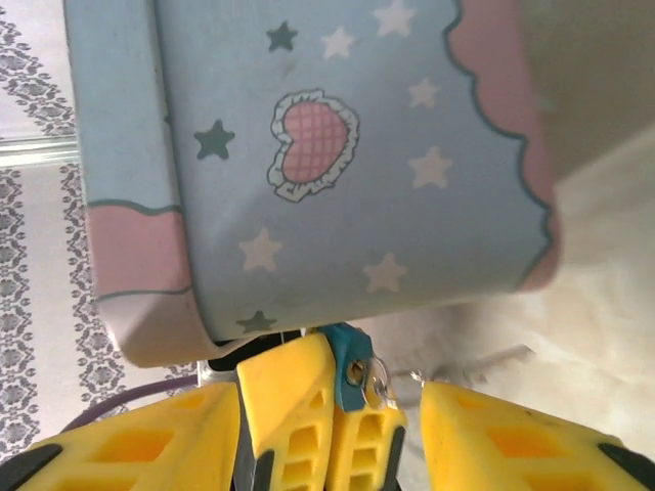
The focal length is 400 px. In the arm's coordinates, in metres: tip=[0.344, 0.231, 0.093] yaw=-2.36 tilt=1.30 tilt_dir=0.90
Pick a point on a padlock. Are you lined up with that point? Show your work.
Padlock: pixel (347, 353)
Spot straight below the gripper: (610, 333)
Offset right in the picture ≈ -0.025 m
Offset up in the picture ≈ -0.014 m
Picture right, in the arm's axes = (cos(yaw), sin(yaw)) = (cos(-2.36), sin(-2.36)) = (-0.710, -0.704)
Picture up, in the arm's axes = (-sin(yaw), cos(yaw)) = (0.704, -0.710)
Move = offset right × picture right + offset up × picture up = -0.025 × (-0.710, -0.704) + (-0.014) × (0.704, -0.710) = (0.008, 0.028) m
Goal = tip + move = (0.344, 0.231) + (0.008, 0.028) = (0.352, 0.259) m
Length of the move = √(0.008² + 0.028²) = 0.029 m
Lined up (within 0.02 m)? 0.029 ≥ 0.02, so no
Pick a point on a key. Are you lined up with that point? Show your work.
Key: pixel (378, 385)
Spot straight below the gripper: (610, 333)
Offset right in the picture ≈ -0.020 m
Offset up in the picture ≈ -0.026 m
Picture right, in the arm's axes = (cos(yaw), sin(yaw)) = (cos(-2.36), sin(-2.36)) = (-0.710, -0.704)
Picture up, in the arm's axes = (-sin(yaw), cos(yaw)) = (0.704, -0.710)
Move = offset right × picture right + offset up × picture up = -0.020 × (-0.710, -0.704) + (-0.026) × (0.704, -0.710) = (-0.004, 0.033) m
Goal = tip + move = (0.344, 0.231) + (-0.004, 0.033) = (0.340, 0.264) m
Length of the move = √((-0.004)² + 0.033²) = 0.033 m
Lined up (within 0.02 m)? 0.033 ≥ 0.02, so no
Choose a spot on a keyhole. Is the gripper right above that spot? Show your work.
Keyhole: pixel (355, 371)
Spot straight below the gripper: (610, 333)
Offset right in the picture ≈ -0.023 m
Offset up in the picture ≈ -0.020 m
Picture right, in the arm's axes = (cos(yaw), sin(yaw)) = (cos(-2.36), sin(-2.36)) = (-0.710, -0.704)
Picture up, in the arm's axes = (-sin(yaw), cos(yaw)) = (0.704, -0.710)
Move = offset right × picture right + offset up × picture up = -0.023 × (-0.710, -0.704) + (-0.020) × (0.704, -0.710) = (0.002, 0.030) m
Goal = tip + move = (0.344, 0.231) + (0.002, 0.030) = (0.346, 0.261) m
Length of the move = √(0.002² + 0.030²) = 0.030 m
Lined up (within 0.02 m)? 0.030 ≥ 0.02, so no
